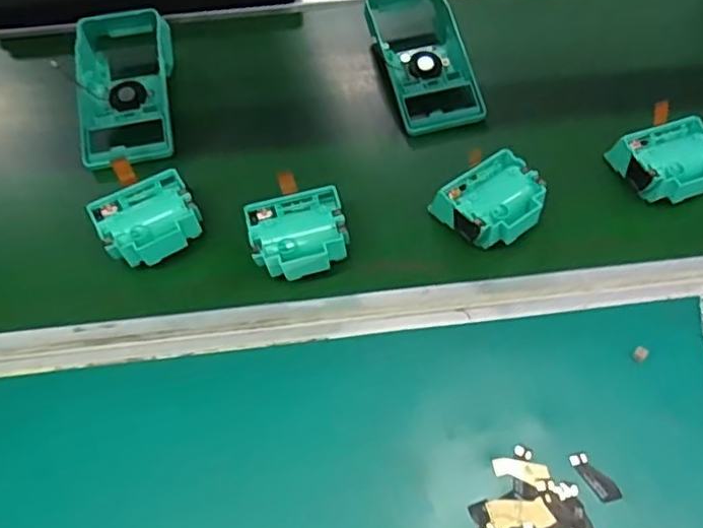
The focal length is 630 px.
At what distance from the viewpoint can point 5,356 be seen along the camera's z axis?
19.45 inches

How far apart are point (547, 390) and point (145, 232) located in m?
0.326

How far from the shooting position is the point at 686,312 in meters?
0.437

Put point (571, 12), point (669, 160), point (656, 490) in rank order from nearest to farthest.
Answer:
point (656, 490) → point (669, 160) → point (571, 12)

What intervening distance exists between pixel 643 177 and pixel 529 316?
15.5cm

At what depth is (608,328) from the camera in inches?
17.40

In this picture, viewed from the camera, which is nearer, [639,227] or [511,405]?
[511,405]

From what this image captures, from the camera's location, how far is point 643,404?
15.94 inches

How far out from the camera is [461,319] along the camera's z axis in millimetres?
463

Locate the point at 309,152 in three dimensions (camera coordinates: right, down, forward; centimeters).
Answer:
(-3.7, -10.4, 59.5)

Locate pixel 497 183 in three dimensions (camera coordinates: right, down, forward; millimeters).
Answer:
(118, -65, 496)

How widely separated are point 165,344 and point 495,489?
0.848 ft

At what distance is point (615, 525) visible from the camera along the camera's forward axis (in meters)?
0.369

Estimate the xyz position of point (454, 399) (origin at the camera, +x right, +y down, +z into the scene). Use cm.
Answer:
(7.1, 9.2, 42.3)

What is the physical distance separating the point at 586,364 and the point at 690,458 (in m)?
0.088

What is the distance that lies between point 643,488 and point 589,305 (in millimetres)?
137

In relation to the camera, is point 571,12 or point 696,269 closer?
point 696,269

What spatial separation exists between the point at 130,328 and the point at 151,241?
0.223 ft

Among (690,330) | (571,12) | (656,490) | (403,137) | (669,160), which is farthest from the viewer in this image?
(571,12)

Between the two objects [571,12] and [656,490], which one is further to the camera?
[571,12]

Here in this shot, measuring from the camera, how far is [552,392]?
0.420m

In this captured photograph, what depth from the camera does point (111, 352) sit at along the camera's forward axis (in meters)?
0.486

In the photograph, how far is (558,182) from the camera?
543mm
